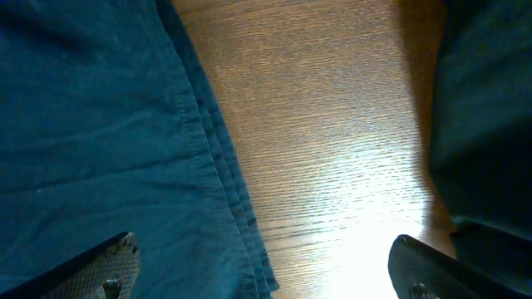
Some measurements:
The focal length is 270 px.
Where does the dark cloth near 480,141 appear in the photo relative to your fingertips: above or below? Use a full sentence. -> In the photo, the dark cloth near 480,141 is above the fingertips.
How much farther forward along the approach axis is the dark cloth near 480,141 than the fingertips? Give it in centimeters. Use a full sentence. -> Looking down the gripper's axis, the fingertips are behind the dark cloth near 480,141 by 7.6 centimeters.
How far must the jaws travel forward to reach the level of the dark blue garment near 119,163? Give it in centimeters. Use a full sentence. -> The gripper's remaining advance to be level with the dark blue garment near 119,163 is 9.2 centimeters.
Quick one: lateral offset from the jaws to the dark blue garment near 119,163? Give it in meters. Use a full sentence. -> The TCP must translate sideways to align with the dark blue garment near 119,163, by 0.101 meters left.
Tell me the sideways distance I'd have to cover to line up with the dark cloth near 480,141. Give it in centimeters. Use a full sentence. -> Centering the tool tip on the dark cloth near 480,141 calls for a sideways translation of 12.9 centimeters right.
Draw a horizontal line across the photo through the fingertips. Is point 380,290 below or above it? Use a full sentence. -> In the photo, point 380,290 is below the fingertips.
